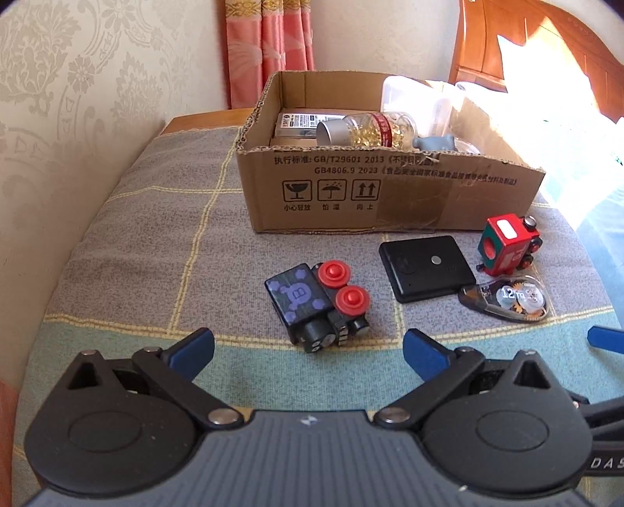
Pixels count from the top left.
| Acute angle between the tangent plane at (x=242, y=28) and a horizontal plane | 88 deg |
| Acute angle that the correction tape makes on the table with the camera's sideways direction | 1 deg |
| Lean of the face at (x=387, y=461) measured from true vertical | 52 deg |
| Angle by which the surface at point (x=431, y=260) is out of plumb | 88 deg |
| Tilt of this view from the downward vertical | 40 deg |
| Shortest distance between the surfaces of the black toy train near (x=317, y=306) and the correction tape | 7.5cm |
